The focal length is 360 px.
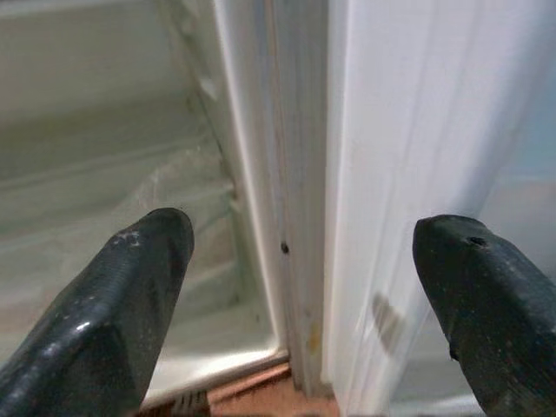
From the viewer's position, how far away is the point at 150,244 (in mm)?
73

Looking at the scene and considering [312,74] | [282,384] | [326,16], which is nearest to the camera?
[326,16]

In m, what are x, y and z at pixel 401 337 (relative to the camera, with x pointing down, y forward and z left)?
(0.064, 0.177, -0.062)

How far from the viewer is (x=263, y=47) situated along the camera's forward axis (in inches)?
6.35

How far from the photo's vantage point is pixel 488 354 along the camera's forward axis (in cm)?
6.8

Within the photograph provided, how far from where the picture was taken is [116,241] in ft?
0.235

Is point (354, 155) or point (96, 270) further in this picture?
point (354, 155)

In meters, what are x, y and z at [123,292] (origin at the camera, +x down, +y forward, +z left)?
(0.014, 0.061, 0.027)

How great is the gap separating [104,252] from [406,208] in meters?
0.102

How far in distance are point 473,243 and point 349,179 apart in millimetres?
108

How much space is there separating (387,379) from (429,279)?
0.518ft

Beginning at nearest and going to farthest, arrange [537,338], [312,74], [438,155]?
[537,338] < [438,155] < [312,74]

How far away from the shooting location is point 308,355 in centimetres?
36.5

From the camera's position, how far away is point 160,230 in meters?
0.080

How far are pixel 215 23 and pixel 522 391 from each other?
0.666 ft

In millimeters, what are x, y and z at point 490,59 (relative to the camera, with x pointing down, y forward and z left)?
(-41, 94, -57)

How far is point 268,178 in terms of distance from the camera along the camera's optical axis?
0.722 feet

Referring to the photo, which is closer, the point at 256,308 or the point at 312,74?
the point at 312,74

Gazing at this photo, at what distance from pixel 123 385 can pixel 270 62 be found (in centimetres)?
14.5

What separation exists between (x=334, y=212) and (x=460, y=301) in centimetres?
13.8

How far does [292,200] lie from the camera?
22.5cm

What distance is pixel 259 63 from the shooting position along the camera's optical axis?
0.549 ft

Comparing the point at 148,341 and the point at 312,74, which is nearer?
the point at 148,341
